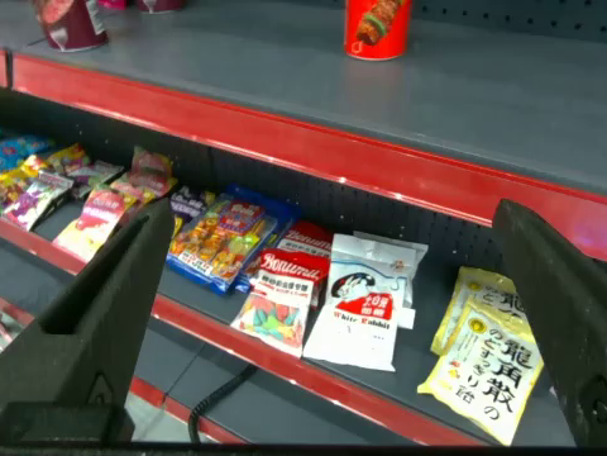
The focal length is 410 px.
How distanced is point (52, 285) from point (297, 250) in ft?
2.921

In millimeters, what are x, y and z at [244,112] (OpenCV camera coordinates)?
(-48, -96, 345)

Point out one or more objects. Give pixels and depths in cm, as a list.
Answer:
- yellow bag (488, 348): 60.6 cm
- white bag (367, 302): 63.8 cm

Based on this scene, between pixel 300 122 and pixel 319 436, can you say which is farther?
pixel 319 436

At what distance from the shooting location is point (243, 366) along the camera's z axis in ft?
3.360

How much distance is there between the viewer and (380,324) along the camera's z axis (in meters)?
0.620

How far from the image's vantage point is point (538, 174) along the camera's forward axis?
269 mm

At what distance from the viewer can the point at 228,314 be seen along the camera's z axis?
678mm

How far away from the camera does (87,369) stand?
0.255ft

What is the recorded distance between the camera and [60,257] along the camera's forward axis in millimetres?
814

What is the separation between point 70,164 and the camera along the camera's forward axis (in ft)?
3.306

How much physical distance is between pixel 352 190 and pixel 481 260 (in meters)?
0.253

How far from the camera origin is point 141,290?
0.343 ft

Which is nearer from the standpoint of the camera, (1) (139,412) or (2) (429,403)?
(2) (429,403)

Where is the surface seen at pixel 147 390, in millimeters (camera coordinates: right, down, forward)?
(-387, 405, 1031)

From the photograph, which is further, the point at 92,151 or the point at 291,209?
the point at 92,151

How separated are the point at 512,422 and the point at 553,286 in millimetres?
547

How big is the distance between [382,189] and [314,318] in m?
0.384
